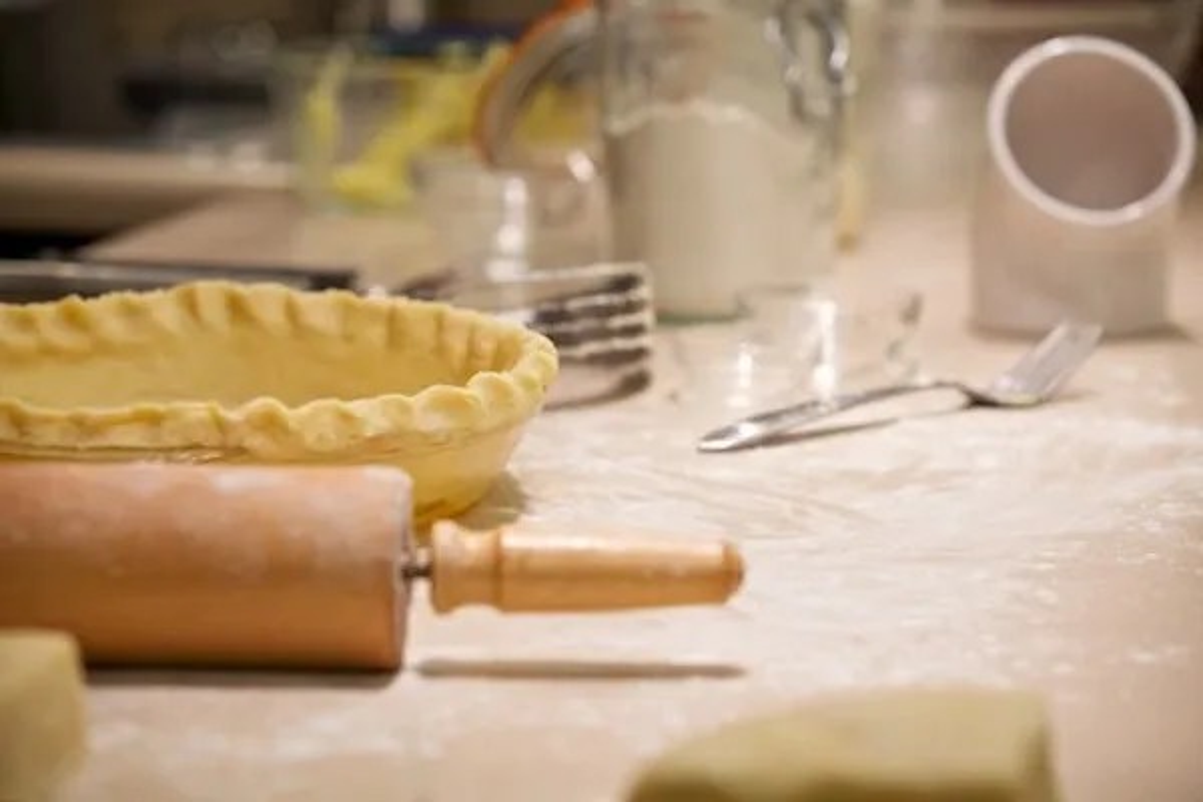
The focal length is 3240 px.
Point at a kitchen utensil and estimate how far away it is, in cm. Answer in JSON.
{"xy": [999, 391], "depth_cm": 135.8}
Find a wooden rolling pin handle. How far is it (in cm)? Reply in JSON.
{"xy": [578, 570], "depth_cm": 101.8}
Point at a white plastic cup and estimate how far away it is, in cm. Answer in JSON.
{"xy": [1079, 189], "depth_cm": 156.8}
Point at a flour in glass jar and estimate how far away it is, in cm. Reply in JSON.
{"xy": [716, 205], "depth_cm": 153.3}
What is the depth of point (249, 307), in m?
1.21
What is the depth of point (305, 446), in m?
1.10
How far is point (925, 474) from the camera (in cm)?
123.9
